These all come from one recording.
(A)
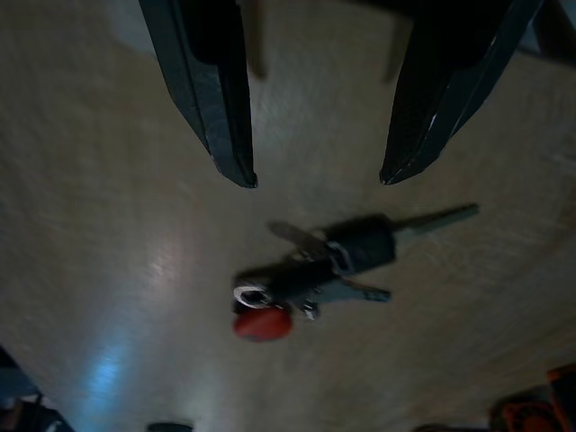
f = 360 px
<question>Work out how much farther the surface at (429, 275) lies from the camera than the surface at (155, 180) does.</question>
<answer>roughly 5.4 centimetres</answer>
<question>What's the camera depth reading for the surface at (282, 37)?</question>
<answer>roughly 11.1 centimetres</answer>
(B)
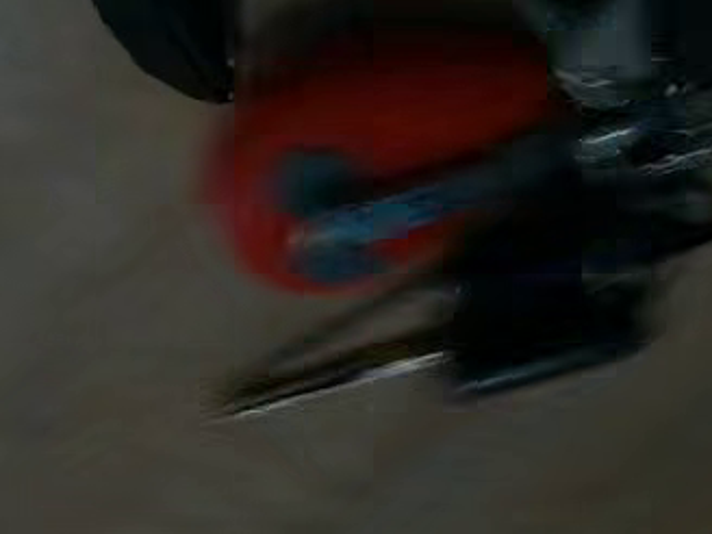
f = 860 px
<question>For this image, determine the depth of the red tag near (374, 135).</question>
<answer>roughly 10.8 centimetres</answer>
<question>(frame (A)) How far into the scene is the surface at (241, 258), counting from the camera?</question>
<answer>roughly 20.1 centimetres</answer>
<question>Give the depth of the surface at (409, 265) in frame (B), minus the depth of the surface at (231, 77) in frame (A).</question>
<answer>6.2 centimetres</answer>
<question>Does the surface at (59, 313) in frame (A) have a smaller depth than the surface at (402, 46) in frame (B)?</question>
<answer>no</answer>
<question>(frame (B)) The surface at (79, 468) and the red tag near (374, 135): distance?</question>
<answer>roughly 9.7 centimetres</answer>
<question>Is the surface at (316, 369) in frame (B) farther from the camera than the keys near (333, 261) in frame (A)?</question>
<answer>no</answer>
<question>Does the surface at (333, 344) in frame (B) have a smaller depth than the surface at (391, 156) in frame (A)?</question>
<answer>no</answer>
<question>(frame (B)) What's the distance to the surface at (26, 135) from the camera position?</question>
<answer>roughly 11.7 centimetres</answer>
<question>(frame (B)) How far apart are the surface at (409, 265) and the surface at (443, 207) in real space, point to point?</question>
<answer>roughly 1.7 centimetres</answer>
